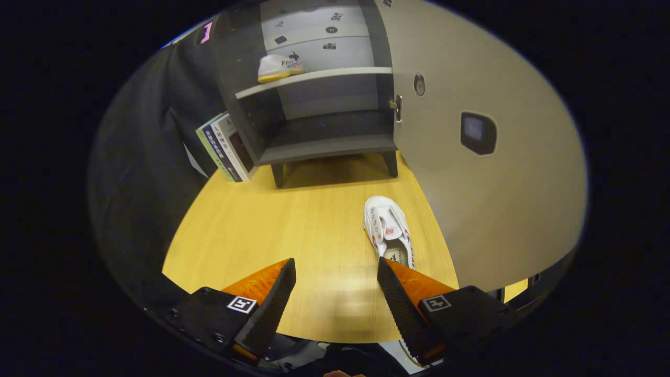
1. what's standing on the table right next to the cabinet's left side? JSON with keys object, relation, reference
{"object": "books", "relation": "next to", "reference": "left side of cabinet"}
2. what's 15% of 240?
36
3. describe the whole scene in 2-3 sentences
A small dark cabinet on short legs stands on a yellowish wooden table, with a shoe on its shelf and a few books to its left. A white shoe lies on the table in front of it. Two gripper fingers with orange and black parts reach in from the bottom of the view.
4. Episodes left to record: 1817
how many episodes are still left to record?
1817 episodes
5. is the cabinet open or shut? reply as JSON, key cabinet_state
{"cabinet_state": "open"}
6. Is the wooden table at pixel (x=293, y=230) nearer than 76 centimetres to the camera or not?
yes
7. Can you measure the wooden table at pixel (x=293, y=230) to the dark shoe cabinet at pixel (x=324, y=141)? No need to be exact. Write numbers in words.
twenty-six centimetres
